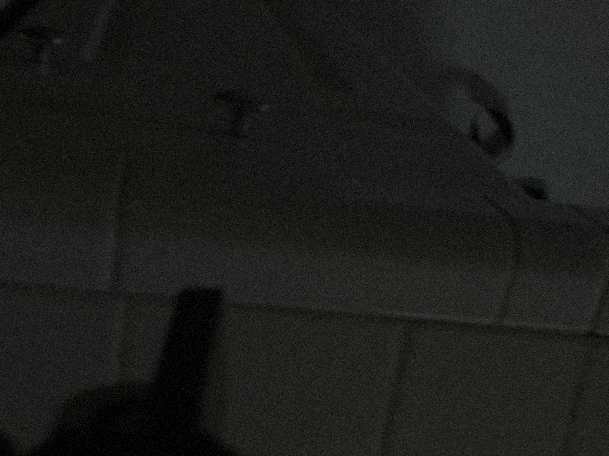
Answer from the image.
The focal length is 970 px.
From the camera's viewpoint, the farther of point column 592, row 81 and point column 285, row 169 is point column 592, row 81.
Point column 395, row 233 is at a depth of 37.9 cm.
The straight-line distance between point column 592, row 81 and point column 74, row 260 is 116.7 cm.
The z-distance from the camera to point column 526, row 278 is 39.1 cm.
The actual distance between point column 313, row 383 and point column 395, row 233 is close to 7.0 cm.
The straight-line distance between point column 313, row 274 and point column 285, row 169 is 7.3 cm.
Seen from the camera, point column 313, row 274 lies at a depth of 37.6 cm.
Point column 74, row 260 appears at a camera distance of 36.2 cm.
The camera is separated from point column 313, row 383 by 39.5 cm.
